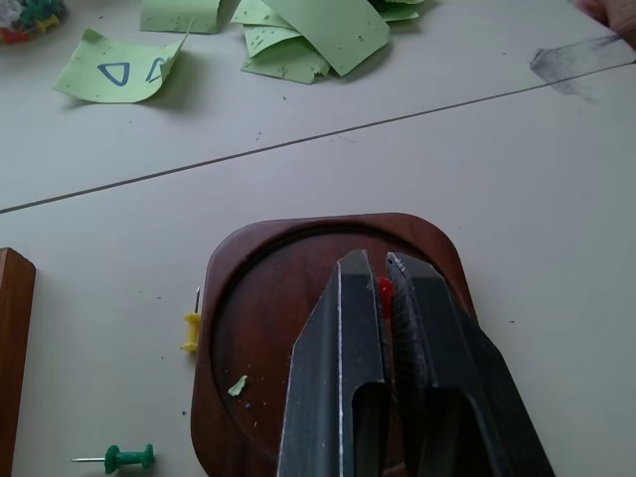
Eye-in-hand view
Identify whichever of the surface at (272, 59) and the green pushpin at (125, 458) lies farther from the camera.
The surface at (272, 59).
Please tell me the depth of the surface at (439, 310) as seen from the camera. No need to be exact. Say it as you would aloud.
Sixty-eight millimetres.
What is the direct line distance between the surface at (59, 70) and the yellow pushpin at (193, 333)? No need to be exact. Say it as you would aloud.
Two hundred one millimetres.
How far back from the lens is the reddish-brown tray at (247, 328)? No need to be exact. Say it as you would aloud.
One hundred thirty-four millimetres.
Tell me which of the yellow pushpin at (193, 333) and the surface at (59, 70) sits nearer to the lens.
The yellow pushpin at (193, 333).
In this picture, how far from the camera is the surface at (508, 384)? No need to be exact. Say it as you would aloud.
Sixty-one millimetres.
